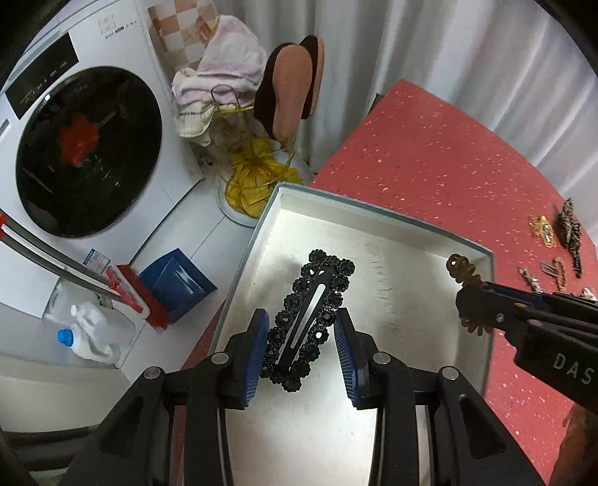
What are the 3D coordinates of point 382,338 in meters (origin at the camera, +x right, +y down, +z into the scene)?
(0.063, 0.064, 0.166)

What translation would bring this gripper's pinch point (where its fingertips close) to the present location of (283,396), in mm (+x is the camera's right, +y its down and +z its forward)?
(-13, 68, 18)

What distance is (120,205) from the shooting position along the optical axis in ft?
1.850

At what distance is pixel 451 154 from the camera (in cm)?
26.6

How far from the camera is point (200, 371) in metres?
0.068

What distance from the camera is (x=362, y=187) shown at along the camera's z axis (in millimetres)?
228

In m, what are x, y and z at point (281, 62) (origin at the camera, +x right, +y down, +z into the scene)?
(-0.038, -0.358, 0.318)

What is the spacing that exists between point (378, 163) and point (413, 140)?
0.090 m

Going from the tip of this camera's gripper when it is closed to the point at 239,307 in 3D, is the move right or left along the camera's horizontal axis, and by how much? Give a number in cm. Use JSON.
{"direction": "left", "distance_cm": 4.6}

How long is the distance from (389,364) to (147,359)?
2.936 ft

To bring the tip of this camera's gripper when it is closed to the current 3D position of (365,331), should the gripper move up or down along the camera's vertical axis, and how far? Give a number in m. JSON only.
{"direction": "down", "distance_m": 0.023}

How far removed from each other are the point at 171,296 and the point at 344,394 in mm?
751

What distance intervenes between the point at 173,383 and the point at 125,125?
707 millimetres

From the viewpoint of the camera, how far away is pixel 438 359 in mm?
159

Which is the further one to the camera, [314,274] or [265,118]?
[265,118]

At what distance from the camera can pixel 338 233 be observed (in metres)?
0.202

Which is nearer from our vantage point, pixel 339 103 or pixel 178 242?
pixel 339 103

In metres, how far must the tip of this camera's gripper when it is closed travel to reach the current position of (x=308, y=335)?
0.016

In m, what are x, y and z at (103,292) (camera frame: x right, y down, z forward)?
(-0.522, 0.096, 0.440)

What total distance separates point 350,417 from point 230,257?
2.407 feet

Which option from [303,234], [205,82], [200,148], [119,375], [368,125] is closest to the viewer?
[303,234]

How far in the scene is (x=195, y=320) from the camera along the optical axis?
2.351 feet

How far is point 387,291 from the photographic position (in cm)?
18.1

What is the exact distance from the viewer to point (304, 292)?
4.86 inches

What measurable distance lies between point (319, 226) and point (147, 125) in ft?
2.186

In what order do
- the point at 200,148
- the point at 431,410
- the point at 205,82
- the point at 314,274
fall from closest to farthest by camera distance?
the point at 431,410 → the point at 314,274 → the point at 205,82 → the point at 200,148
